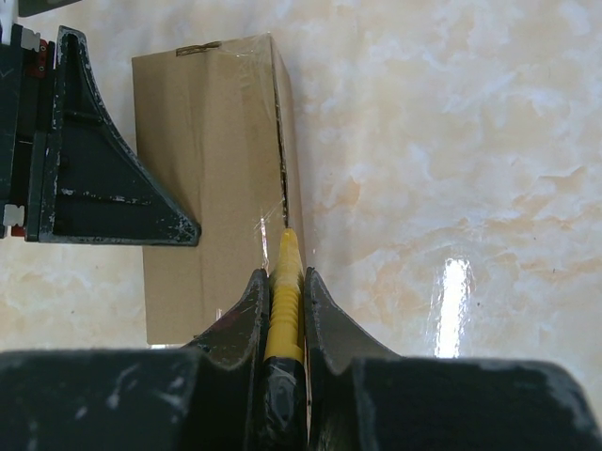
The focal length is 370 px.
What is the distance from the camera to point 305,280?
13.4cm

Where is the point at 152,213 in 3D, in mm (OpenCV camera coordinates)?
(-83, -8, 205)

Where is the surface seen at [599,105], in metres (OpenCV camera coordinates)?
(0.193, -0.080, 0.236)

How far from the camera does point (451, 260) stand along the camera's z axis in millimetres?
245

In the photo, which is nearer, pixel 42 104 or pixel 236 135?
pixel 42 104

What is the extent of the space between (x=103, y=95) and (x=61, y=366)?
31.5 centimetres

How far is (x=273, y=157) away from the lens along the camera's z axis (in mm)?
215

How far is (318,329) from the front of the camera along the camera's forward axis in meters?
0.089

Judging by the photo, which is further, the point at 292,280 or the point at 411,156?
the point at 411,156

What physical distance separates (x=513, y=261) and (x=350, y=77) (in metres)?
0.167

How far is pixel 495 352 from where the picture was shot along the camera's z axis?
238 mm

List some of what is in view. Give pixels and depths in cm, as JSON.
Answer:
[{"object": "yellow utility knife", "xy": [284, 301], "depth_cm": 11.7}]

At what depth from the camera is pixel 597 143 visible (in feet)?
0.771

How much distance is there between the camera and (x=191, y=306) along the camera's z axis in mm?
221

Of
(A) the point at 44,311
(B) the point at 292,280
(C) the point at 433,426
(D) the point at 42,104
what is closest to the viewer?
(C) the point at 433,426

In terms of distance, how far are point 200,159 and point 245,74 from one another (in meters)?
0.057

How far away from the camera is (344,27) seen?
0.264 meters

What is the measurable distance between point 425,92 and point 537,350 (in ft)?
0.610
